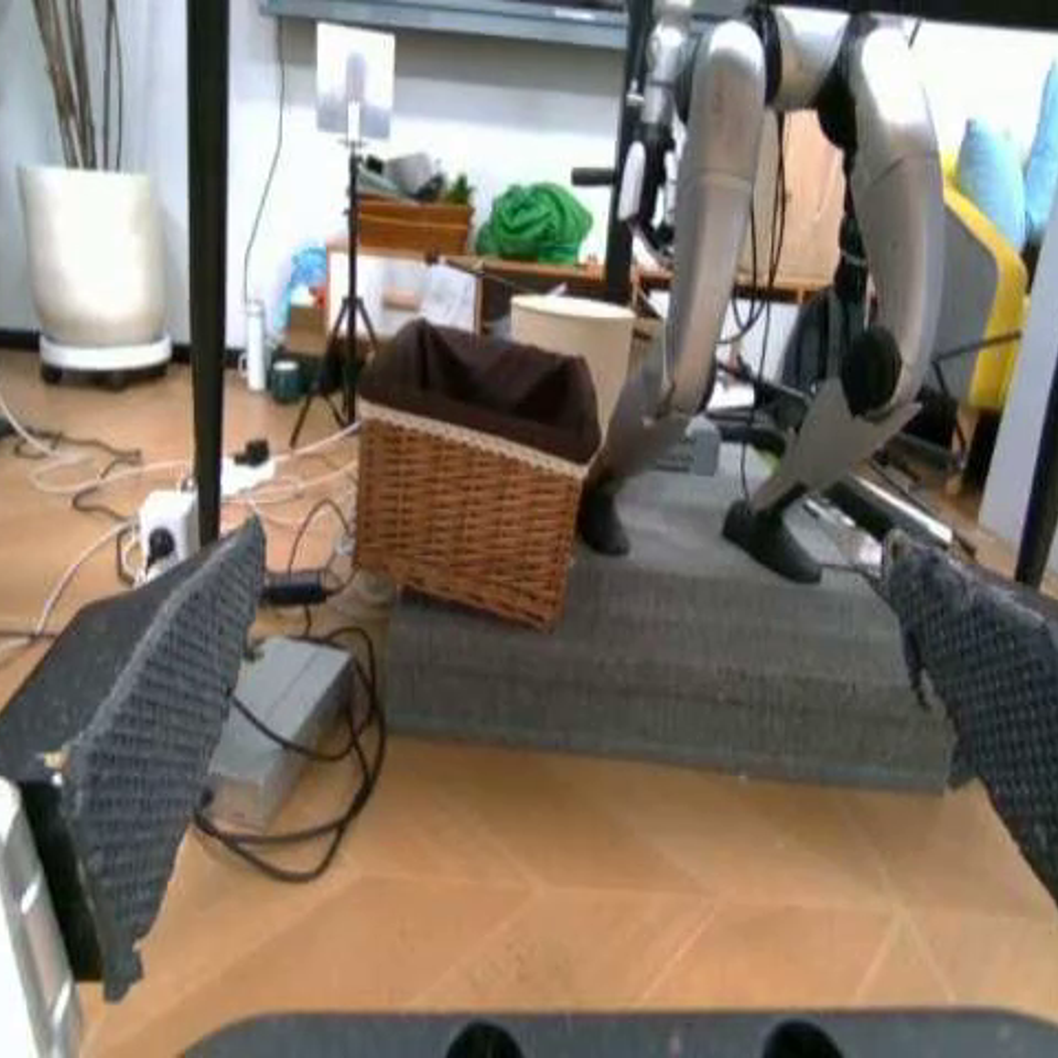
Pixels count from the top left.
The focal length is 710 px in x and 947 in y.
The estimate for the length of the wicker basket at (466, 516) is 29.0 cm.
